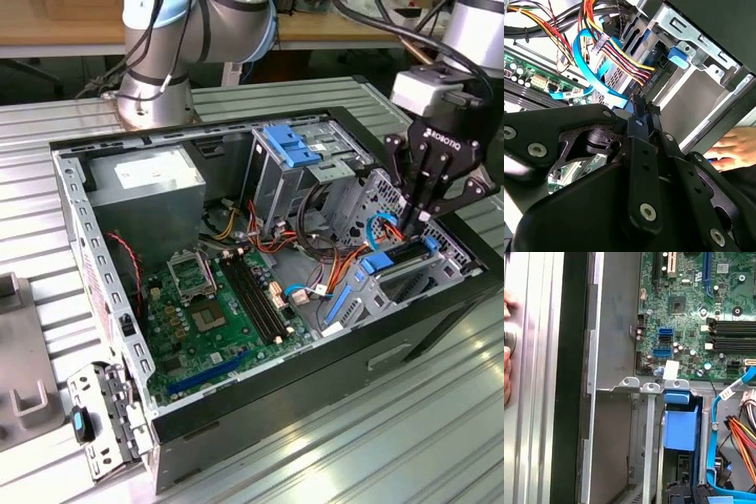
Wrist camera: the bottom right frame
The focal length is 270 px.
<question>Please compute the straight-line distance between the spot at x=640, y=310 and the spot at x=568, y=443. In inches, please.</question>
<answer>roughly 8.4 inches</answer>
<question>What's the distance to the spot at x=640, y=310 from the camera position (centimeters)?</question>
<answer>roughly 35.0 centimeters</answer>
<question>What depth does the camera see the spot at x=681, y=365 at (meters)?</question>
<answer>roughly 0.328 meters</answer>
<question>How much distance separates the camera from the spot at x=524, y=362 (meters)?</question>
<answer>roughly 0.423 meters</answer>
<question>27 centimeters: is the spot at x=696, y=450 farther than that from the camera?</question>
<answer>no</answer>
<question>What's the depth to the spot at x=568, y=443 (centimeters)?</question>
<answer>roughly 19.2 centimeters</answer>
